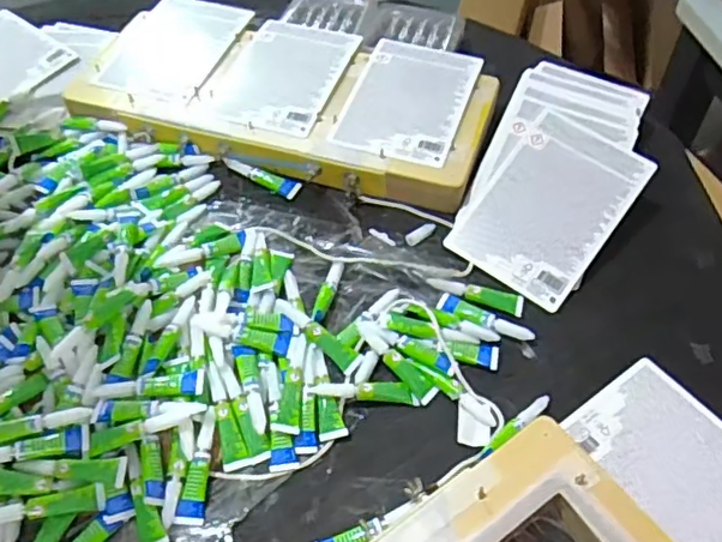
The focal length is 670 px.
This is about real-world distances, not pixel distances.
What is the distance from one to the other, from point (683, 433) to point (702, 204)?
0.247 meters

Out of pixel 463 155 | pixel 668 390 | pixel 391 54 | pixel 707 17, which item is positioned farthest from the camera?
pixel 707 17

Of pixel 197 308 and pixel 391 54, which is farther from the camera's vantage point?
pixel 391 54

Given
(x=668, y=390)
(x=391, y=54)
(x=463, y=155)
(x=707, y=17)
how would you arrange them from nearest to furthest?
(x=668, y=390) < (x=463, y=155) < (x=391, y=54) < (x=707, y=17)

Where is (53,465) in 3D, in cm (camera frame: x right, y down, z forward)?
(-21.3, 13.5, 46.5)

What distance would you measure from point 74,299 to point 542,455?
384mm

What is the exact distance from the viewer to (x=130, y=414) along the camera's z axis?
1.582 feet

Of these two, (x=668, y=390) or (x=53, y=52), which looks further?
(x=53, y=52)

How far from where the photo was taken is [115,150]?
0.679 m

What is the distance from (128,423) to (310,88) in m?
0.376

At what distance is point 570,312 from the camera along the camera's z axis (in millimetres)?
567

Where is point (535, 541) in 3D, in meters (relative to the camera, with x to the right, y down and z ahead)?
(0.112, 0.173, 0.431)

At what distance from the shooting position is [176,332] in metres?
0.527

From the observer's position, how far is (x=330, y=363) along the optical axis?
0.535 meters

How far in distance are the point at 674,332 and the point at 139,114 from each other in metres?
0.535

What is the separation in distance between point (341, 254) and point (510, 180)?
17.0 centimetres

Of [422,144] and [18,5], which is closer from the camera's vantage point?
[422,144]

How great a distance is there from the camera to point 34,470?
1.528ft

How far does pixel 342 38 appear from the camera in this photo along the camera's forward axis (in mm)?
727

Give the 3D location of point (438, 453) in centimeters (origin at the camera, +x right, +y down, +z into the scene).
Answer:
(5.7, 13.4, 49.3)

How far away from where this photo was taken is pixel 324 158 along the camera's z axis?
637mm

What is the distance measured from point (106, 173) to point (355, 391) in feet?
1.089

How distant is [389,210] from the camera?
639mm
